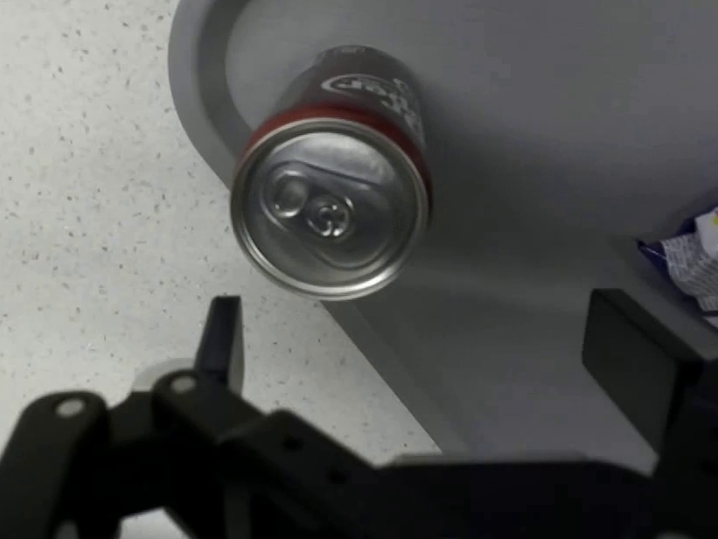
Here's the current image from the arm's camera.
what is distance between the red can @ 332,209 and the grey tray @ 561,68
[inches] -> 5.1 inches
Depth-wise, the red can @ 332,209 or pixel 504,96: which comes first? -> The red can @ 332,209
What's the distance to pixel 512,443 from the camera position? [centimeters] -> 32.8 centimeters
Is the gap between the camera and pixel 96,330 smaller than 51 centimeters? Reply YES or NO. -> YES
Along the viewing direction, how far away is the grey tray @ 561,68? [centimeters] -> 24.5 centimeters
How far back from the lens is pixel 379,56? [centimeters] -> 24.1 centimeters
